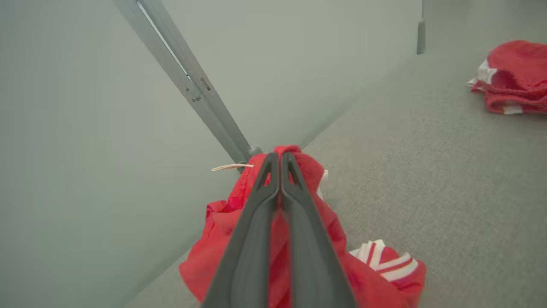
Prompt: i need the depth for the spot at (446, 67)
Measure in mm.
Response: 414 millimeters

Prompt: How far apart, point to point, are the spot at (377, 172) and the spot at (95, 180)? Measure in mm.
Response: 514 millimeters

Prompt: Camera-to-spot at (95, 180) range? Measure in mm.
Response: 408 millimeters

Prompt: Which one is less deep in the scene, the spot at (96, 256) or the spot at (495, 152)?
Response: the spot at (495, 152)

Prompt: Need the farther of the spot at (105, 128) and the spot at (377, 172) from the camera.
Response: the spot at (105, 128)

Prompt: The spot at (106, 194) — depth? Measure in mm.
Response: 426 millimeters

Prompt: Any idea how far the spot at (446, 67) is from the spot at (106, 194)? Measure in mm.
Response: 748 millimeters

